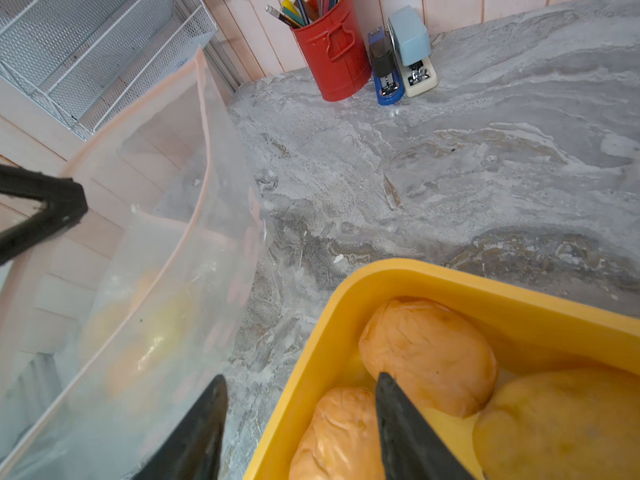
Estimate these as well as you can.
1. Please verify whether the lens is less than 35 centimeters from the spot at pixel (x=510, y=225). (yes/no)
yes
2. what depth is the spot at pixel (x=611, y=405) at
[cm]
13.2 centimeters
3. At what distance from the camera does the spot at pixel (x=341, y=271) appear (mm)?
296 millimeters
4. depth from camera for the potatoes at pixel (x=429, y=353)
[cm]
17.4 centimeters
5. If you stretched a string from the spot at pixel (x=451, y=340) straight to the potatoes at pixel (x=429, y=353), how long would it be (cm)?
1.5 centimeters
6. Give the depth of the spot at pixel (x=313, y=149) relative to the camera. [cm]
42.2 centimeters
